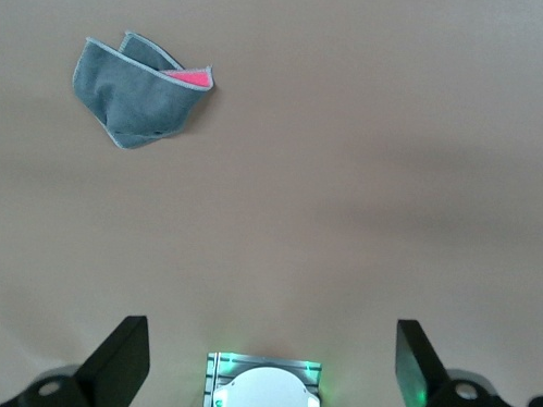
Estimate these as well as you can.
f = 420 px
The towel located at [135, 89] is approximately 160mm in width.
The z-distance from the camera to the towel located at [135, 89] is 528mm.
